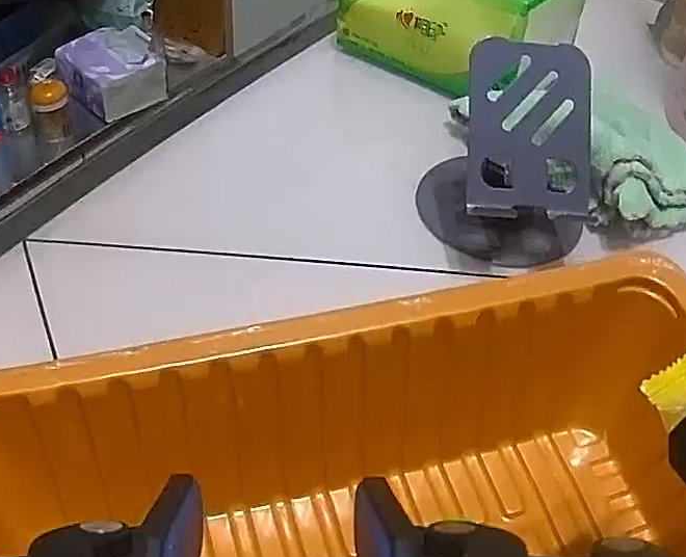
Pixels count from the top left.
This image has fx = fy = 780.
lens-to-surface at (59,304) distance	0.34 m.
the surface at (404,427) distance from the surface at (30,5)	0.98 m.
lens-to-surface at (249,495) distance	0.27 m.
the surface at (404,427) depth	0.27 m.
